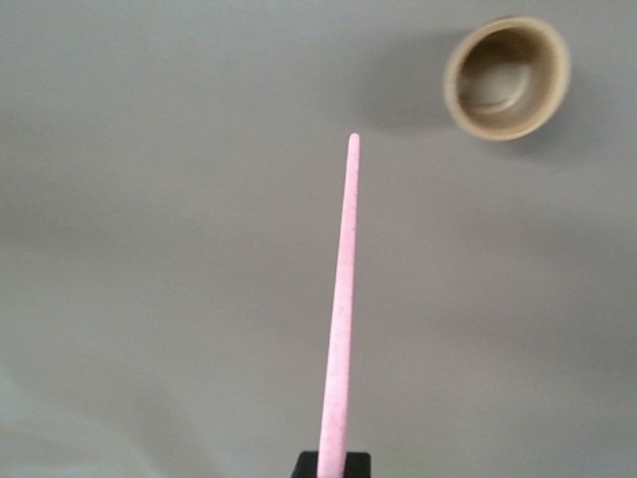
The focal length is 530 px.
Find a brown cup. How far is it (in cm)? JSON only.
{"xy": [508, 70], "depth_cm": 46.7}
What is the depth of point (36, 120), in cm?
53.7
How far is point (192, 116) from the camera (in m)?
0.520
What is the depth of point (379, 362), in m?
0.610
